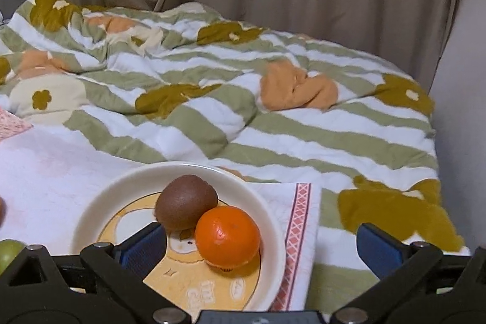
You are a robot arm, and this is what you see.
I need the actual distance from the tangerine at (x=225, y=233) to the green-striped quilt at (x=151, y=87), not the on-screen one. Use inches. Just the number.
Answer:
25.2
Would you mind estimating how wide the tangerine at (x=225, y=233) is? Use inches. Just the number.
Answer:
2.2
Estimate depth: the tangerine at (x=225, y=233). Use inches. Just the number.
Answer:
10.0
